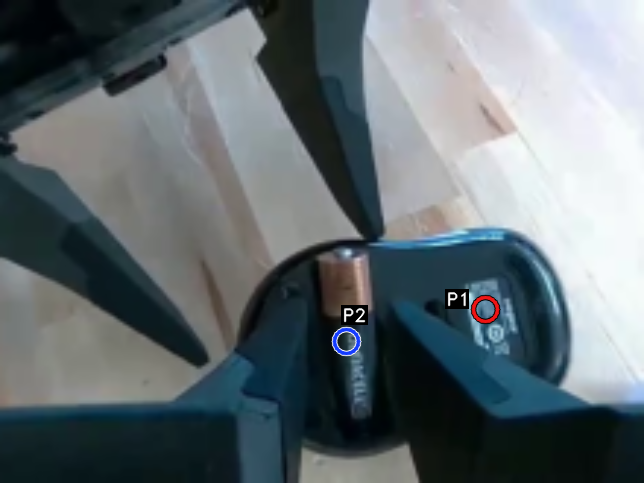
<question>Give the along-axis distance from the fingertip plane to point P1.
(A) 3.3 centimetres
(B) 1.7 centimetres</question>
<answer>(B)</answer>
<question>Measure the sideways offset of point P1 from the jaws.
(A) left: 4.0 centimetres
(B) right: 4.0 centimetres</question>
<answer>(B)</answer>
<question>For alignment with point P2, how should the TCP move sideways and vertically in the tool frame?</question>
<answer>Left: 0.2 centimetres, then down: 1.0 centimetres</answer>
